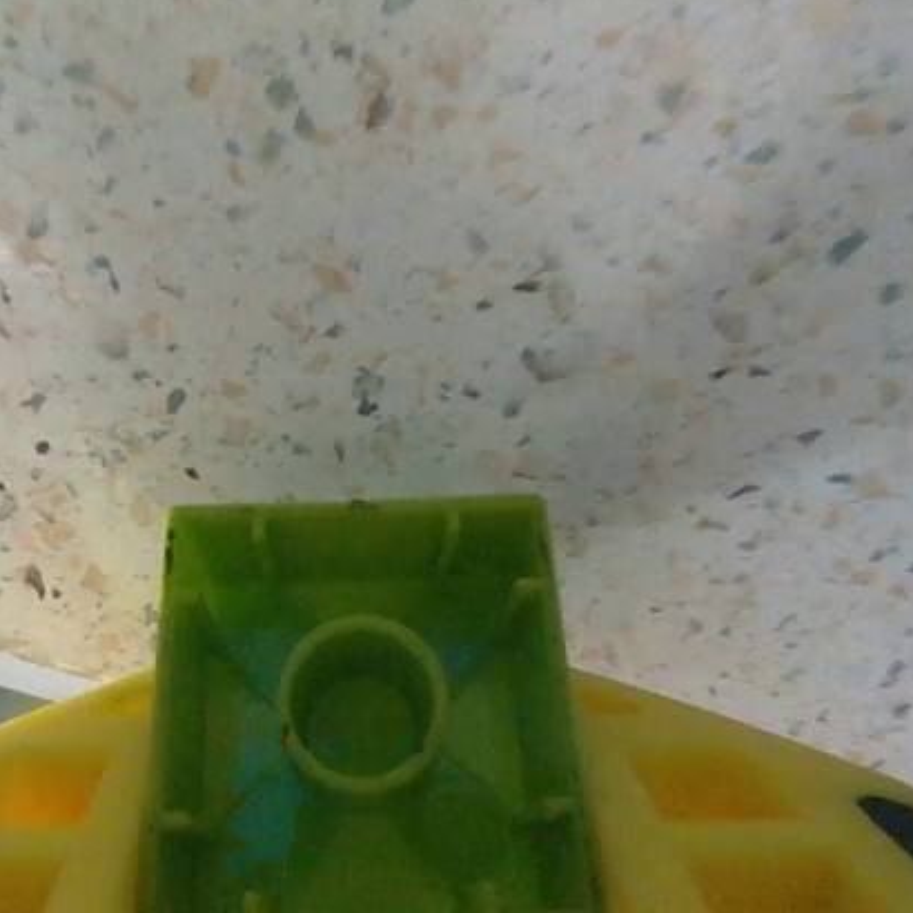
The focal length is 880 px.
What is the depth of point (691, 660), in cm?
10.5
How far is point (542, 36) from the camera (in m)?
0.07
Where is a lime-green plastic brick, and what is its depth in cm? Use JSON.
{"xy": [364, 724], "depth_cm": 8.1}
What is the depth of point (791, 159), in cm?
8.0
